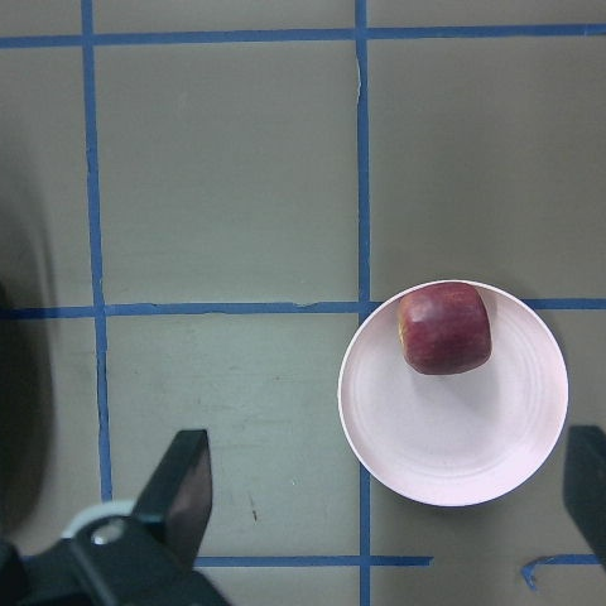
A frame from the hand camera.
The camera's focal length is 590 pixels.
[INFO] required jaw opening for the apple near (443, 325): 70 millimetres
